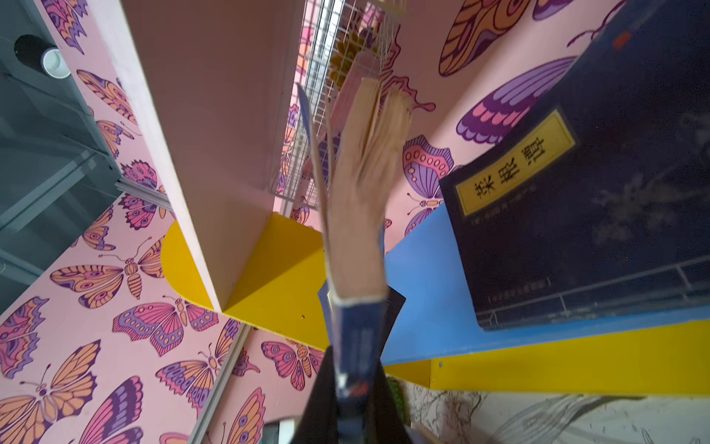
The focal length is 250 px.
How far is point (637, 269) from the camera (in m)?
0.117
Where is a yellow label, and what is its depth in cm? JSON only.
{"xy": [548, 141], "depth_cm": 16.7}
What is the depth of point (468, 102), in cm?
39.5
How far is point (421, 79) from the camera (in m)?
0.390
